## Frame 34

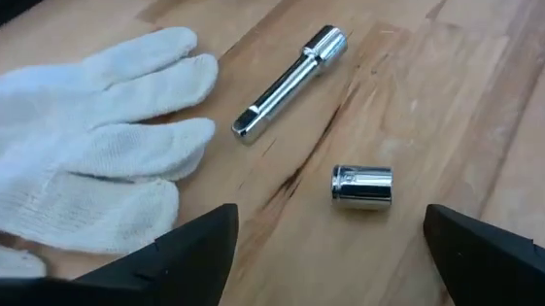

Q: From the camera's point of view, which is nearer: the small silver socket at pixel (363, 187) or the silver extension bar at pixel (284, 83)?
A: The small silver socket
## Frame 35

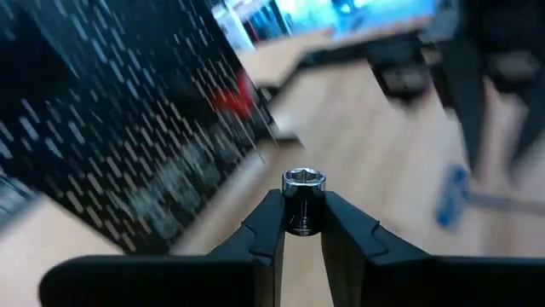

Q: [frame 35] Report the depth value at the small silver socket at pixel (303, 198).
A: Around 9.5 cm
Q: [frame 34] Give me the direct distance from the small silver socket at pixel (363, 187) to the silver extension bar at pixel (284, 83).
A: Around 6.5 cm
